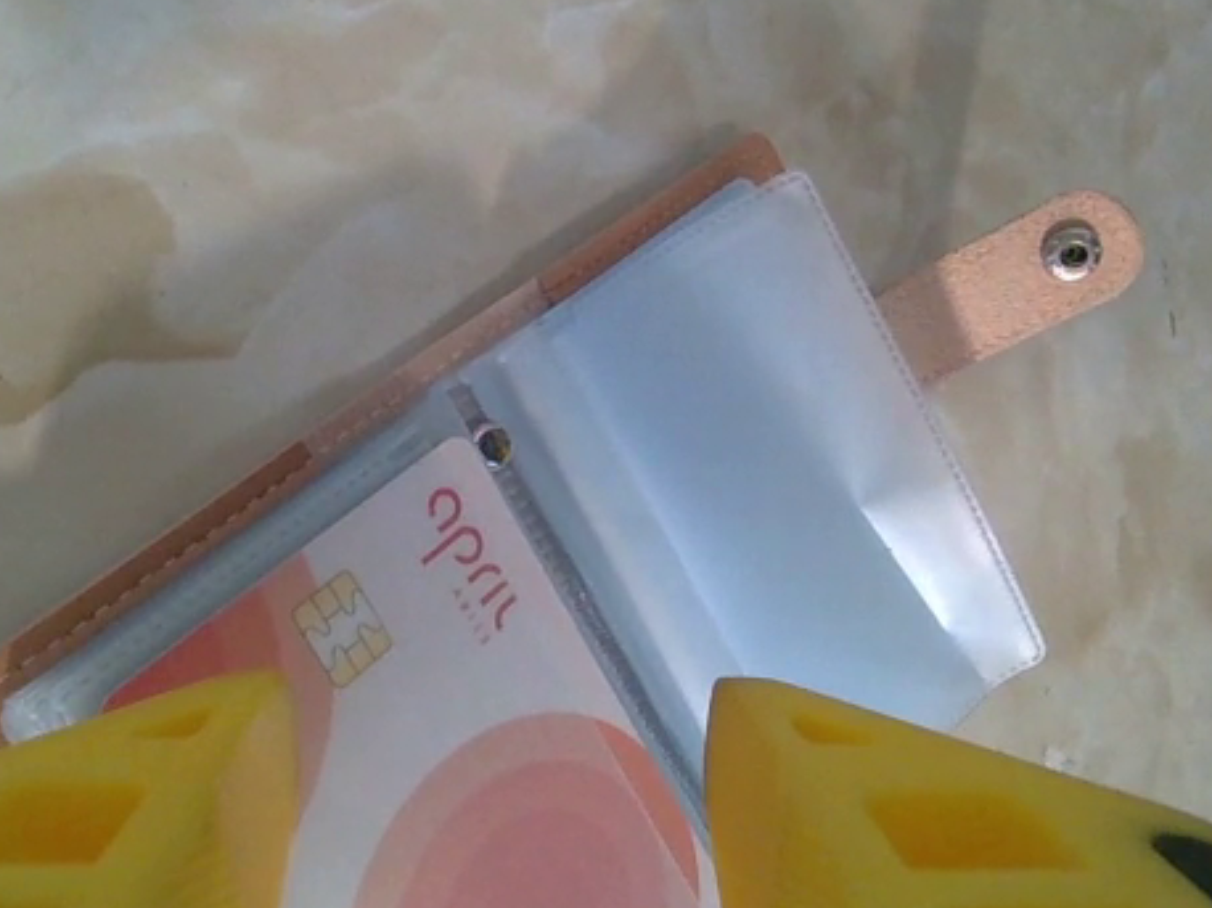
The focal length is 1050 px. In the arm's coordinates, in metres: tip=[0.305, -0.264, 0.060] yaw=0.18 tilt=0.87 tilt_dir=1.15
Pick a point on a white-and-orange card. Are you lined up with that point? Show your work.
White-and-orange card: at (490, 827)
Spot straight below the gripper: (343, 695)
Gap right in the image ≈ 0.021 m
Gap up in the image ≈ -0.016 m
Image right, in the arm's axes = (cos(yaw), sin(yaw)) = (cos(0.18), sin(0.18)) = (0.984, 0.179)
Image up, in the arm's axes = (-sin(yaw), cos(yaw)) = (-0.179, 0.984)
Move = gap right · image right + gap up · image up = 0.021 · (0.984, 0.179) + (-0.016) · (-0.179, 0.984) = (0.024, -0.012) m
Target = tip + move = (0.305, -0.264) + (0.024, -0.012) = (0.329, -0.276) m
Distance to move = √(0.024² + (-0.012)²) = 0.027 m
Lined up (within 0.02 m)? 0.027 ≥ 0.02, so no
